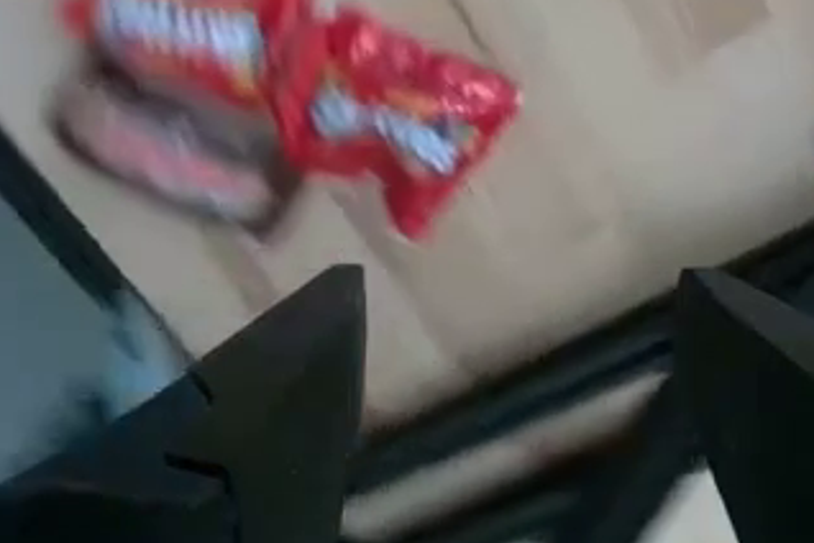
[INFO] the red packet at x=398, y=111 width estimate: 3.1 inches
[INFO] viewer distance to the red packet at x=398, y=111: 12.0 inches
